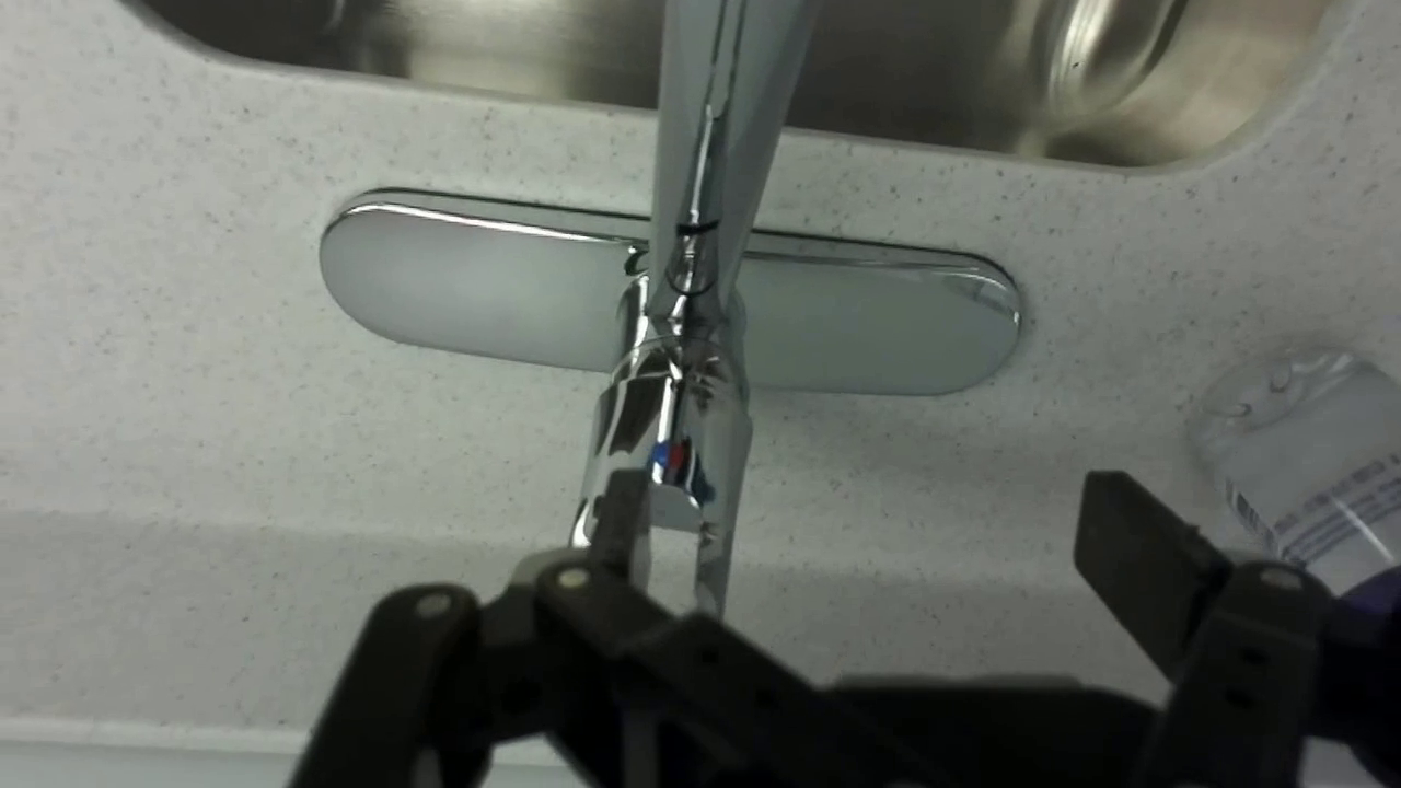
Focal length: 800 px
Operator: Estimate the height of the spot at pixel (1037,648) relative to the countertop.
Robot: Around 37 mm.
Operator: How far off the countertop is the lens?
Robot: Around 263 mm.
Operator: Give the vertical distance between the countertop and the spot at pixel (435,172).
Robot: Around 0 mm.
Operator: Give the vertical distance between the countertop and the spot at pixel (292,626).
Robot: Around 53 mm.
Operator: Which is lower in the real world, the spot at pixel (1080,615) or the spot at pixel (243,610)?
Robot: The spot at pixel (1080,615).
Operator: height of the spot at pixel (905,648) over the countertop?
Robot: Around 42 mm.
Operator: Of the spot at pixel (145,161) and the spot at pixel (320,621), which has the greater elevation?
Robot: The spot at pixel (320,621).
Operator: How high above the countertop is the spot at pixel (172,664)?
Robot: Around 73 mm.
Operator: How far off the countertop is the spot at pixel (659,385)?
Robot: Around 79 mm.
